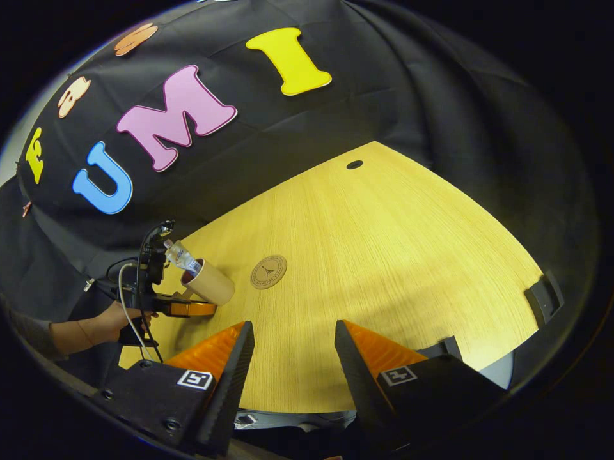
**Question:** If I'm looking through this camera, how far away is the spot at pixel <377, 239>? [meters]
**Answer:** Approximately 0.323 m.

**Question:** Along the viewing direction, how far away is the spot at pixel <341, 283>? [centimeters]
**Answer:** 29.4 cm.

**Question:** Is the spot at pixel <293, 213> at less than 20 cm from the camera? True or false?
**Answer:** false

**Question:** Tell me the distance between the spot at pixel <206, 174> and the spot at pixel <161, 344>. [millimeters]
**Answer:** The distance is about 621 mm.

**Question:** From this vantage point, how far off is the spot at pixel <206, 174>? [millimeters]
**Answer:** Looks like 620 mm.

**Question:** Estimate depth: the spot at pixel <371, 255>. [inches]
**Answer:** Approximately 12.0 in.

